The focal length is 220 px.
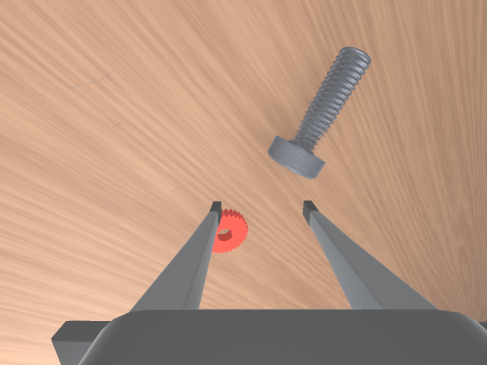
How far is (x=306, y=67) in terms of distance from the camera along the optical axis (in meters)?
0.141

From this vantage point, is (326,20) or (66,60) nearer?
(66,60)

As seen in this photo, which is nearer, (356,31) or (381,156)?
(356,31)

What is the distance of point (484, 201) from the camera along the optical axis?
30.1 cm

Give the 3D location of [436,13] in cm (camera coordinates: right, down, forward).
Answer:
(13.5, -11.9, 15.2)

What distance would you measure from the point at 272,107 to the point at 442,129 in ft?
0.598

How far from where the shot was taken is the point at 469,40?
0.560 feet

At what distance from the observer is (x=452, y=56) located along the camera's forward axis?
0.567 feet

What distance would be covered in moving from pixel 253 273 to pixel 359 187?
13.6 cm

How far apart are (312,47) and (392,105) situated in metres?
0.091

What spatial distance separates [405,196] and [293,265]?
0.478 feet

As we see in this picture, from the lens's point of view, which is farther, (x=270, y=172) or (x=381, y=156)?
(x=381, y=156)

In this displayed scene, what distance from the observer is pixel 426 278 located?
0.364 metres

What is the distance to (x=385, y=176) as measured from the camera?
0.215 meters

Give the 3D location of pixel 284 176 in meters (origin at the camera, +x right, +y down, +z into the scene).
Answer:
(0.033, -0.005, 0.176)

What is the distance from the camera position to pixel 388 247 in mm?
279

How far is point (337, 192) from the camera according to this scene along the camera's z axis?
20.3 centimetres
